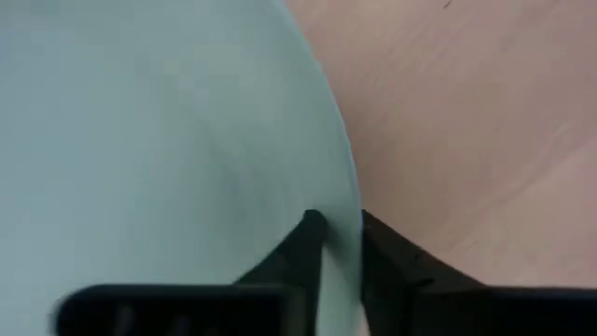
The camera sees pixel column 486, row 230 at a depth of 122 millimeters.
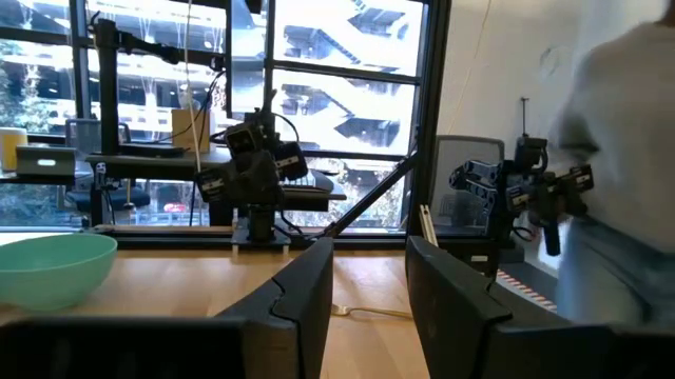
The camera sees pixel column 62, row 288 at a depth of 456 millimeters.
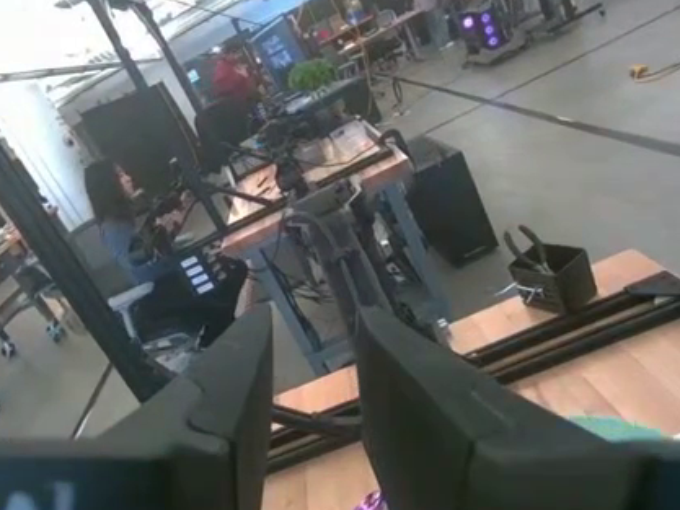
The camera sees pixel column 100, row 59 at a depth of 4318 millimeters.
